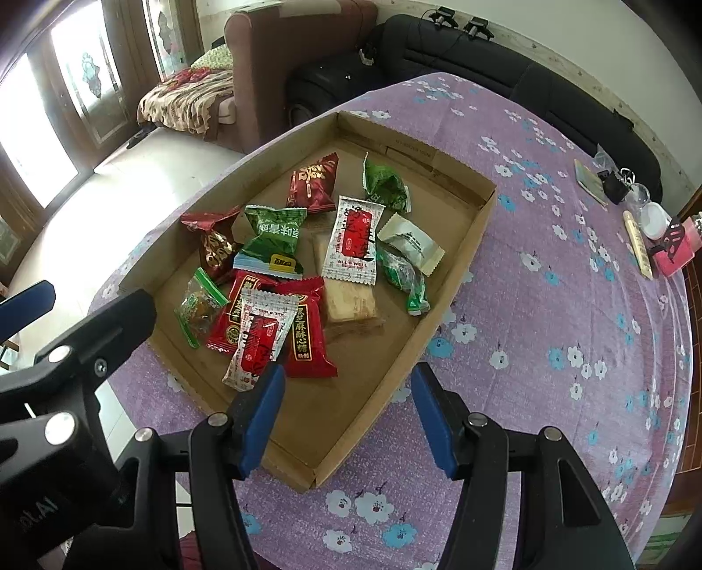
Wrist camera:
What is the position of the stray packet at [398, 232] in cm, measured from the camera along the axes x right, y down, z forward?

(4.0, -5.2, 21.0)

